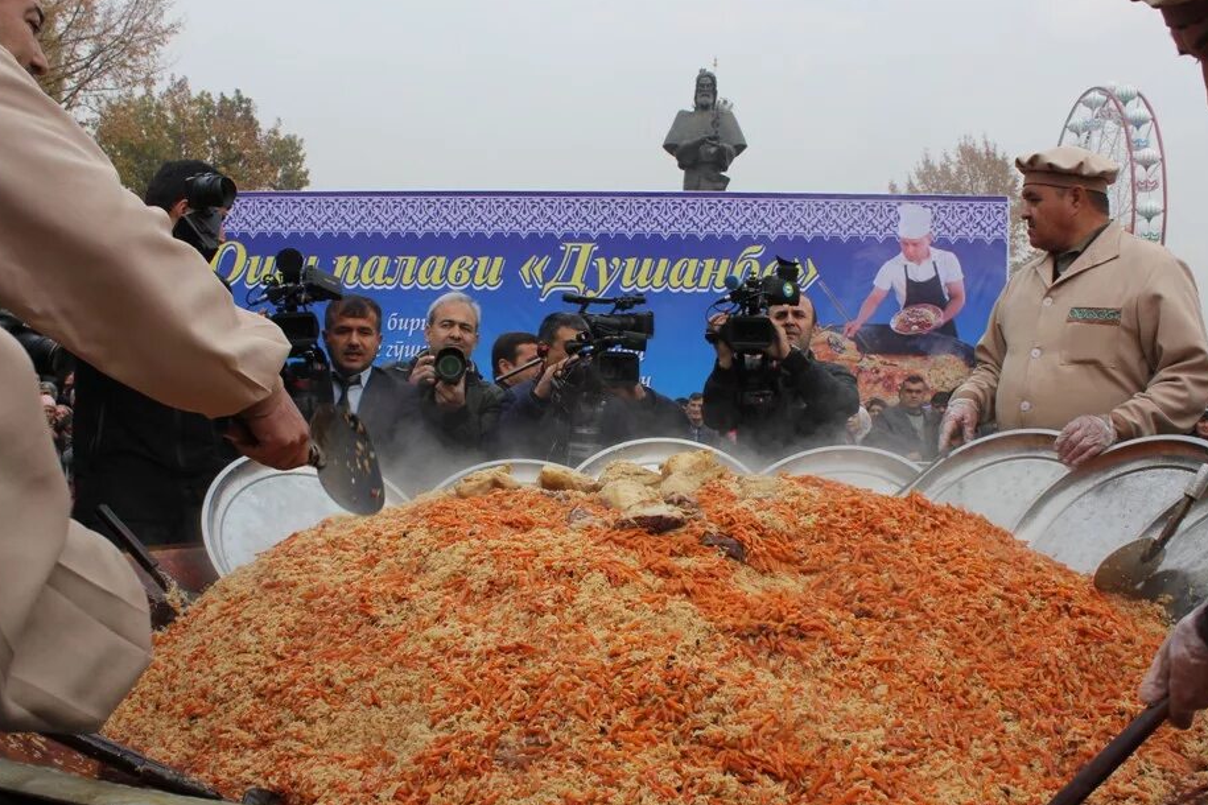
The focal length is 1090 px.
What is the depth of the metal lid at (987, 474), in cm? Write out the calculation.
Endpoints: (916, 479), (1060, 479)
Actual size ≈ 35.3 cm
Size in the image = 1060 - 916 = 144 px
Depth = focal length · actual size / size in the image = 1090 · 35.3 / 144 = 267.2 cm
